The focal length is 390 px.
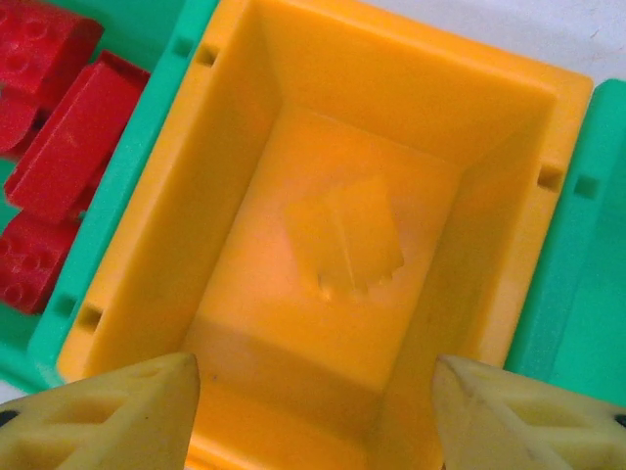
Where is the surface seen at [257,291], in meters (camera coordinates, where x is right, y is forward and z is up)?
(-0.026, 0.188, -0.027)

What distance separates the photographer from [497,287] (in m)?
0.112

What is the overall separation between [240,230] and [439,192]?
0.328 ft

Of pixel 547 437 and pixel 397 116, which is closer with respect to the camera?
pixel 547 437

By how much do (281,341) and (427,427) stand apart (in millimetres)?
83

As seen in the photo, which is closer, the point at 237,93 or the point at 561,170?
the point at 561,170

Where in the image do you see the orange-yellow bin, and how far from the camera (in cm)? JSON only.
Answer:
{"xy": [411, 59], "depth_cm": 12.5}

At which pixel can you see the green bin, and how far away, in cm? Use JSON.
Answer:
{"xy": [122, 206], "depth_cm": 11.9}

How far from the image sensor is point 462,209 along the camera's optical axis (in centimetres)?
16.9

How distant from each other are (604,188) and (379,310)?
103 mm

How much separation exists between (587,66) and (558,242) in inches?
5.58

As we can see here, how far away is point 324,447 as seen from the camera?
6.57 inches

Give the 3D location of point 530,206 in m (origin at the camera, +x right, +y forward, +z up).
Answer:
(0.065, 0.113, 0.009)

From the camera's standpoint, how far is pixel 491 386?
0.243 ft

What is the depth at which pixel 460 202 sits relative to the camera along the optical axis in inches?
6.95

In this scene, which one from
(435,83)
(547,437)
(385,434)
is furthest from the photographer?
(385,434)

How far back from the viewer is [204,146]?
131mm

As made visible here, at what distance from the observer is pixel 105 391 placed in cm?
7.2

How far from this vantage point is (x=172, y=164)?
118 mm
